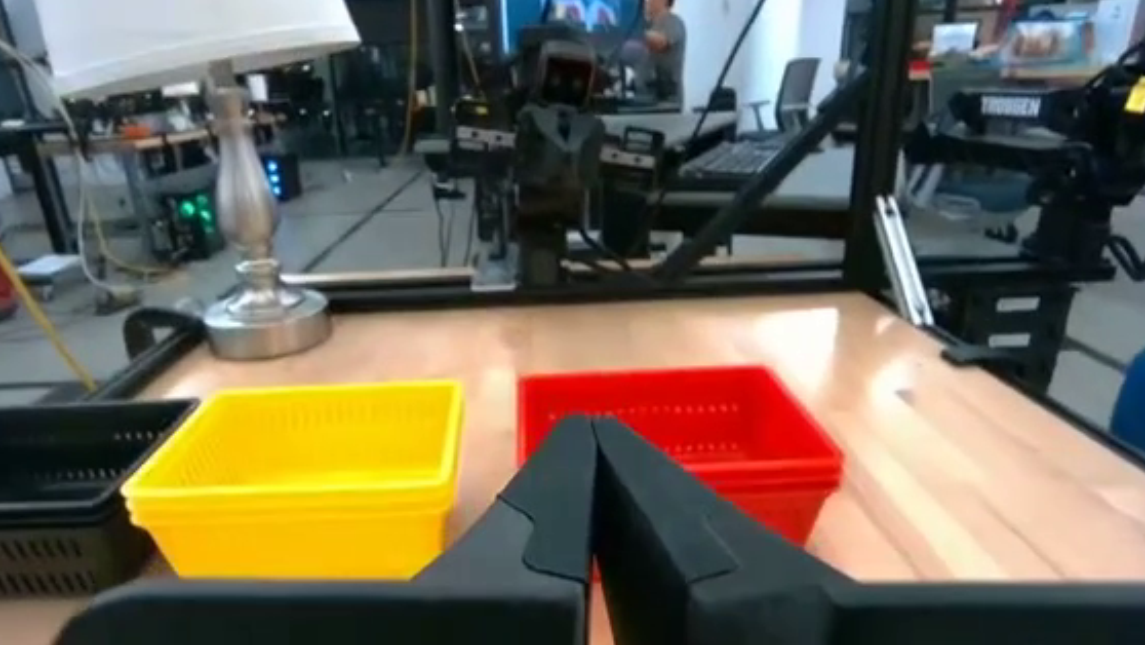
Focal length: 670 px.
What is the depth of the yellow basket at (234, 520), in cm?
31.4
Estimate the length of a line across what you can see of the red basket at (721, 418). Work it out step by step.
Actual span ≈ 17.9 cm
Opposite edges: (520, 380), (839, 472)
Span in the image = √((839 − 520)² + (472 − 380)²) = 332 px
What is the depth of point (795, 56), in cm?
434.6
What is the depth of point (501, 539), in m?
0.066
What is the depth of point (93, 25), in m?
0.490
